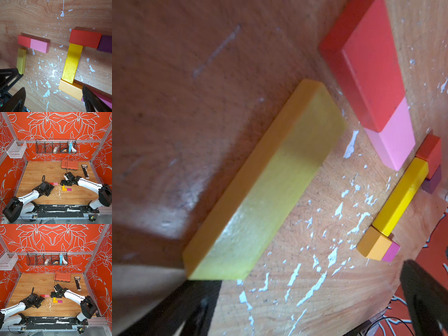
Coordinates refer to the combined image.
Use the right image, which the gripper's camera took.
Left or right: where is the long yellow block at (x=265, y=186) relative to the jaws?
=> left
in gripper frame, up/down to the long yellow block at (x=265, y=186) in inches?
=> Approximately 1.8 inches up.
